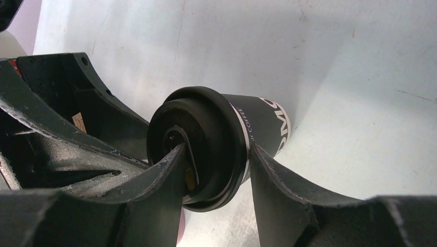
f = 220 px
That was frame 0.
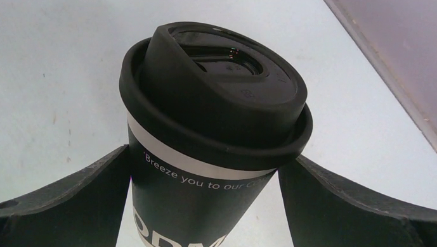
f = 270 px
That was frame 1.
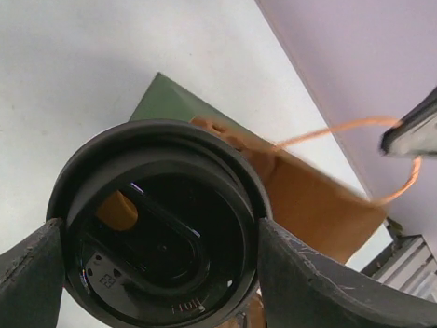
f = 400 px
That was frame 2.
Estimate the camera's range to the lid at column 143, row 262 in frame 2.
14.8 centimetres.
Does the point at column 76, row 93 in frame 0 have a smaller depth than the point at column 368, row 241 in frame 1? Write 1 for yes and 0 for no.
0
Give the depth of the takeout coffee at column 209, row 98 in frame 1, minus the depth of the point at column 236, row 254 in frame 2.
-6.2 centimetres.
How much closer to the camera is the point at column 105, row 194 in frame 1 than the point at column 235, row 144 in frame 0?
2.9 centimetres.
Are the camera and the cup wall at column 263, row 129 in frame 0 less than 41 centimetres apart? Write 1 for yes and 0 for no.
1
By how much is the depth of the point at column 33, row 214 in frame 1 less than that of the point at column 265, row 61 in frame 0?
18.6 centimetres.
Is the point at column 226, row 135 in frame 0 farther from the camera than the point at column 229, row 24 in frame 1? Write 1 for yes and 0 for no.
0
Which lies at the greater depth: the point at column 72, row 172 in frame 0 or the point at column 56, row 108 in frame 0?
The point at column 56, row 108 in frame 0.
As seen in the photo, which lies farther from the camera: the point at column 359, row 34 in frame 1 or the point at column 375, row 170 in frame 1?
The point at column 359, row 34 in frame 1.
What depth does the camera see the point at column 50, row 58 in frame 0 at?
16.6 centimetres.
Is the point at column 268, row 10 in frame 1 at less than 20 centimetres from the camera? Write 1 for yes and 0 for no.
0
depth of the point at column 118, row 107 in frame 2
59.2 centimetres.
